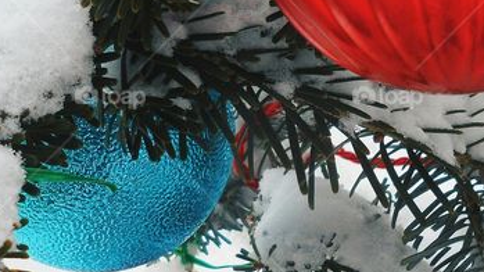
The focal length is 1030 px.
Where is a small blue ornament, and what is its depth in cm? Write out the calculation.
Pixel: (121, 200)
Edges: (18, 233), (229, 167)
Apparent size = √((229 − 18)² + (233 − 167)²) = 221 px
Physical size ≈ 8.0 cm
Depth = focal length × physical size / apparent size = 1030 × 8.0 / 221 = 37.3 cm
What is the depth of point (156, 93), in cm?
31.6
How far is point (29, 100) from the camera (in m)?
0.286
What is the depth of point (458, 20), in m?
0.256
